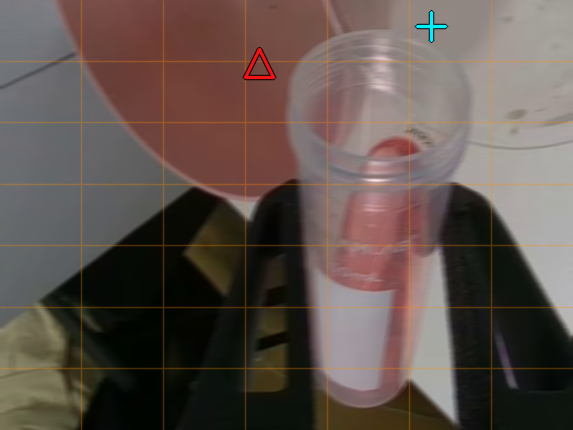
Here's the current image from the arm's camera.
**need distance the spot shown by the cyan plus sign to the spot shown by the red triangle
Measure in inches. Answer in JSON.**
{"value_in": 3.4}

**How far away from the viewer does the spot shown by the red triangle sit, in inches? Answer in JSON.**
{"value_in": 11.6}

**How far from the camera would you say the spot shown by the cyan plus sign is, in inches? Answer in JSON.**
{"value_in": 9.9}

